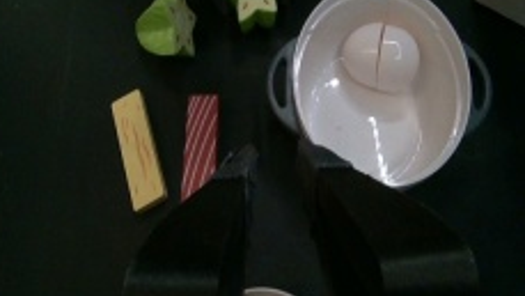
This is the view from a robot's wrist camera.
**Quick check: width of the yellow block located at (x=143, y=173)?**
2.5 centimeters

